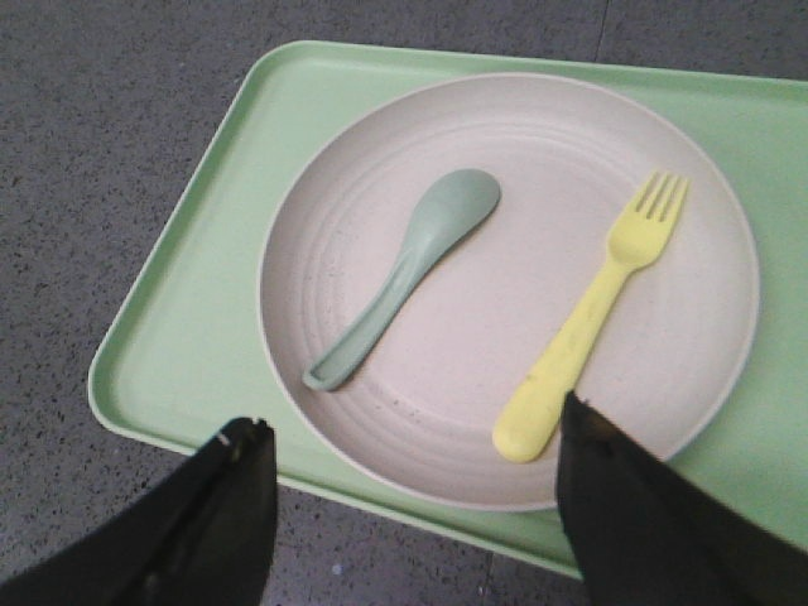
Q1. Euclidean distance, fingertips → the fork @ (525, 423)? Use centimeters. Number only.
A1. 16

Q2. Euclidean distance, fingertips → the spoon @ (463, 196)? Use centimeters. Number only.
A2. 22

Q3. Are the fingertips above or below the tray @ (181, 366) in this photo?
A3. below

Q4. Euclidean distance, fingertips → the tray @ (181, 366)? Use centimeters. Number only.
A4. 24

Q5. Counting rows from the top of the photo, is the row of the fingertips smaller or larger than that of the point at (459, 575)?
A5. smaller

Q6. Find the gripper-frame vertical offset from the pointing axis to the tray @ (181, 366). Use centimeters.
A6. 8 down

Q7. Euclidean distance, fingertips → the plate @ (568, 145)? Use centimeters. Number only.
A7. 26

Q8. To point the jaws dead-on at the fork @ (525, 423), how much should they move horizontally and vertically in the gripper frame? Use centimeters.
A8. 5 right, 8 down

